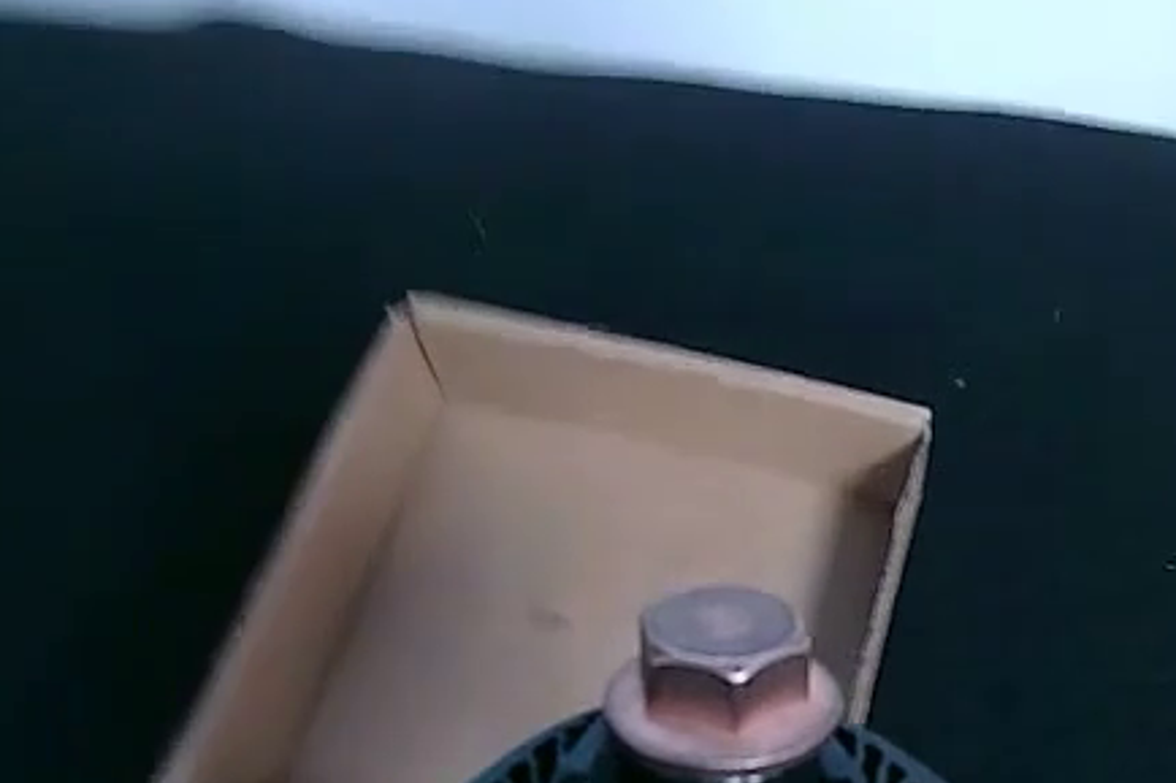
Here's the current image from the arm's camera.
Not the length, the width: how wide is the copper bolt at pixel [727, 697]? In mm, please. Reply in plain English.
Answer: The copper bolt at pixel [727, 697] measures 20 millimeters across.
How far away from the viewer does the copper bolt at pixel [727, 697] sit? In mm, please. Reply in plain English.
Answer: The copper bolt at pixel [727, 697] has a depth from the camera of 111 millimeters.
